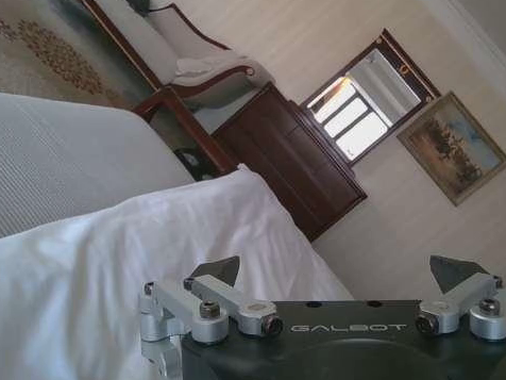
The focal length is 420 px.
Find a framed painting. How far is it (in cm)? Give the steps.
Position in the image: (447, 141)
Endpoints: (423, 113), (484, 184)
Span in the image = √((484 − 423)² + (184 − 113)²) = 94 px
Real span ≈ 81.9 cm
Distance from the camera = focal length × real span ÷ span in the image = 420 × 81.9 ÷ 94 = 365.9 cm
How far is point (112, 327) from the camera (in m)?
0.536
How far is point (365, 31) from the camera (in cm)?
364.7
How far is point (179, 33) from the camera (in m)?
3.622
